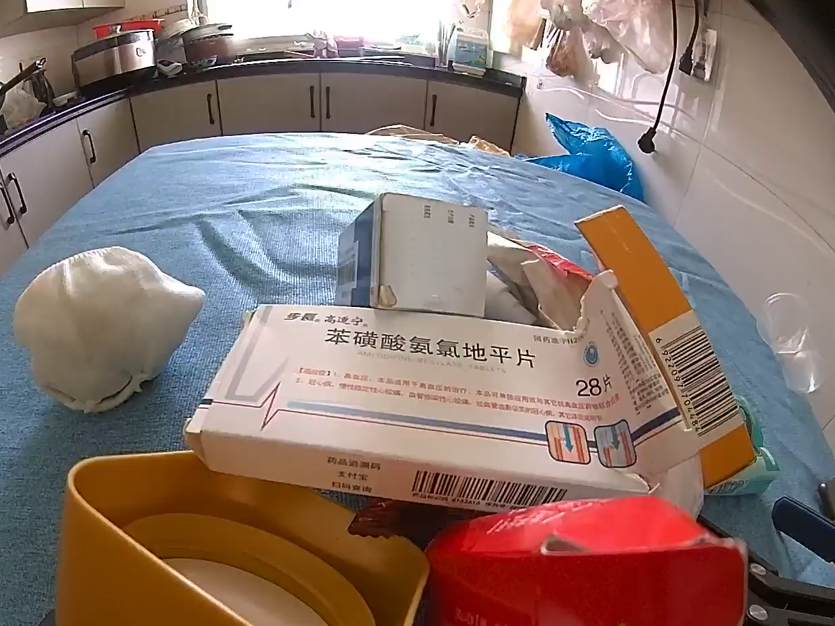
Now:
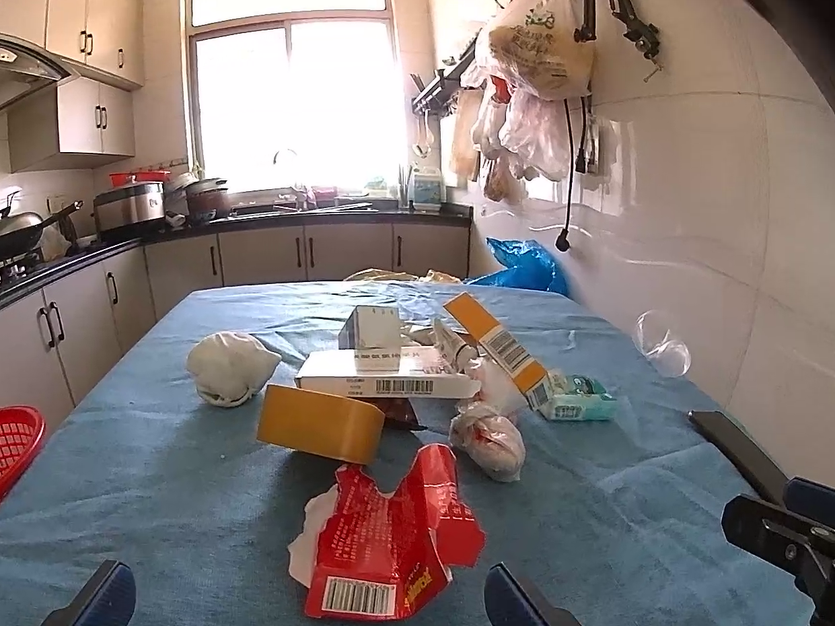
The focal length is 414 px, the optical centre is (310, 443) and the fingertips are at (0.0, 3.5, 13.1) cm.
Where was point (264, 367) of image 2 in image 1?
[159, 330]
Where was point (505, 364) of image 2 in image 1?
[690, 408]
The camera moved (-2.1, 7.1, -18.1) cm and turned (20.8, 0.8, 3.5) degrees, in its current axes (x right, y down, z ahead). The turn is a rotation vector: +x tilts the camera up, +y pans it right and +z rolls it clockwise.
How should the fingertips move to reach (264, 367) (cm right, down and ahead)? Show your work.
Match in image 1: (159, 330)
Lens distortion: small
Corrected for the turn = (159, 330) rotated by (-20.8, -0.8, -3.5) degrees = (155, 492)
Shift in y = 492 - 367 = 125 px
Pixels from centre = 492 - 443 = 49 px
Depth = (focal length · move down - pixels from centre · move ahead) / shift = (414 · 7.1 - 49 · (-18.1)) / 125 = (2939.4 - (-886.9)) / 125 = 3826.3 / 125 = 30.6 cm
Right of the camera = (x - centre x) · depth / focal length = (264 - 310) · 30.6 / 414 = -3.4 cm
Down from the camera = (y - centre y) · depth / focal length = (367 - 443) · 30.6 / 414 = -5.6 cm
From the fingertips = (right, down, depth) - fingertips = (-3.4, -5.6, 30.6) - (0.0, 3.5, 13.1) = (-3.4, -9.1, 17.5) cm
Between the fingers? no
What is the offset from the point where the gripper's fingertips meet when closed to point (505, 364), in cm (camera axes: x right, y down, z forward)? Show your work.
Match in image 1: (690, 408)
Lens distortion: too large to triangulate
Depth by eye ≈ 27.0 cm
Right of the camera ≈ 14.0 cm
Down from the camera ≈ -5.7 cm
From the fingertips = (right, down, depth) - fingertips = (14.0, -5.7, 27.0) - (0.0, 3.5, 13.1) = (14.0, -9.2, 13.9) cm
Between the fingers? no
